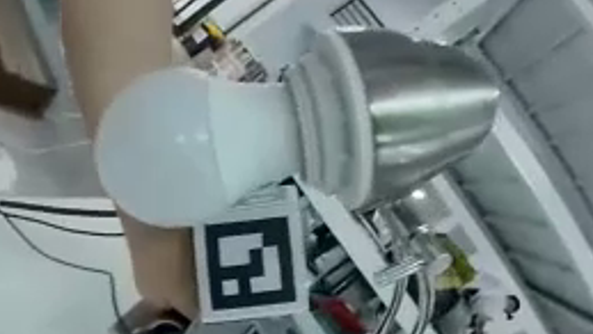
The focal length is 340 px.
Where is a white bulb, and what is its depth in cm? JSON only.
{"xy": [188, 142], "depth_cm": 8.7}
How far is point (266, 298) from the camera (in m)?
0.196
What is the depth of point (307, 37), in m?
6.515
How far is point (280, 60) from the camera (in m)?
6.500
